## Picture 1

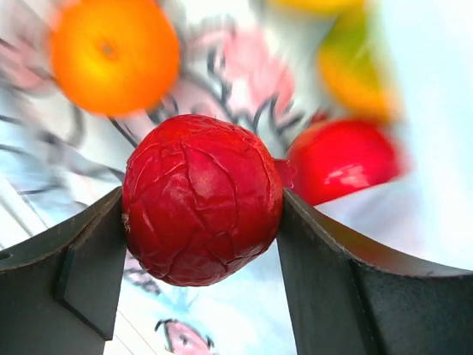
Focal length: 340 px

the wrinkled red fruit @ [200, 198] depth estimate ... 11 cm.
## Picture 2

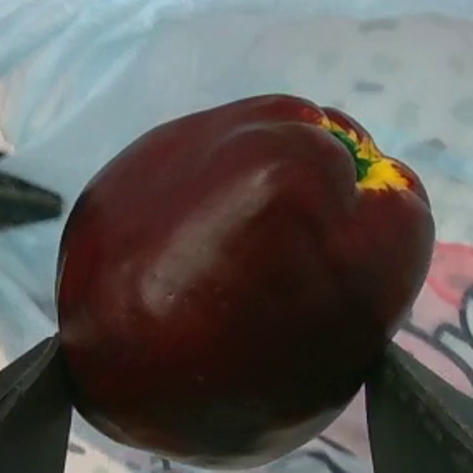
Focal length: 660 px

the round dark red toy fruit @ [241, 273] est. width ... 7 cm.
